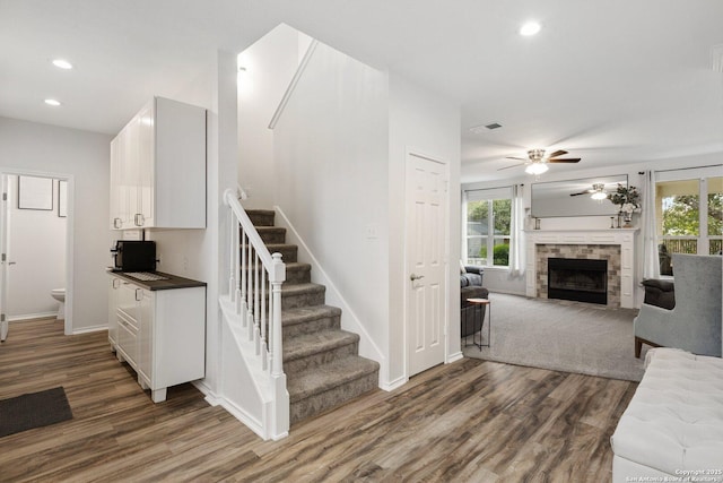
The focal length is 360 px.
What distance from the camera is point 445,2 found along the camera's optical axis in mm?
2170

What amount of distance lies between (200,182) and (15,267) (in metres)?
4.72

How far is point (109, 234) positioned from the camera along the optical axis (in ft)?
16.1

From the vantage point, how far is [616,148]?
18.7 feet

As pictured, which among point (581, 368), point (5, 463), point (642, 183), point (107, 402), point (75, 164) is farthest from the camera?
point (642, 183)

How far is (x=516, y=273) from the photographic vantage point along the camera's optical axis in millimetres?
8180

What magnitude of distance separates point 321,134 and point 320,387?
238 centimetres

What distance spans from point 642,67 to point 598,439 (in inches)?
115

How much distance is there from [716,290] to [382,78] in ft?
11.0

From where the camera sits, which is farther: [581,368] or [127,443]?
[581,368]

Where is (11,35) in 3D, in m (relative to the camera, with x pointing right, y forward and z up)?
(-2.44, 2.53, 1.44)

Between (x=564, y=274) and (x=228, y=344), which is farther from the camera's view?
(x=564, y=274)

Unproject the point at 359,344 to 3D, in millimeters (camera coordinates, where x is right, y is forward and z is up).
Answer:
(-15, 3188, -903)

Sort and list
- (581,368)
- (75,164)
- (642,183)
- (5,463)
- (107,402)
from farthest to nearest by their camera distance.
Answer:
(642,183)
(75,164)
(581,368)
(107,402)
(5,463)

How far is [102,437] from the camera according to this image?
2.29 meters

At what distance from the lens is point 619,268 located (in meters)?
6.70

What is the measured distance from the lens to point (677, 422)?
1.56 m

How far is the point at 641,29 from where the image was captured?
247 cm

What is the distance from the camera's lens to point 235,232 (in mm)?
2725

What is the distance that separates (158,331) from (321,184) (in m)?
1.91

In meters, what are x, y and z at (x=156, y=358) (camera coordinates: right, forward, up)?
(-1.54, 2.73, -0.88)

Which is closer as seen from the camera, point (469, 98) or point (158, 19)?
point (158, 19)

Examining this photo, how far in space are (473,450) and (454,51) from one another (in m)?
2.76
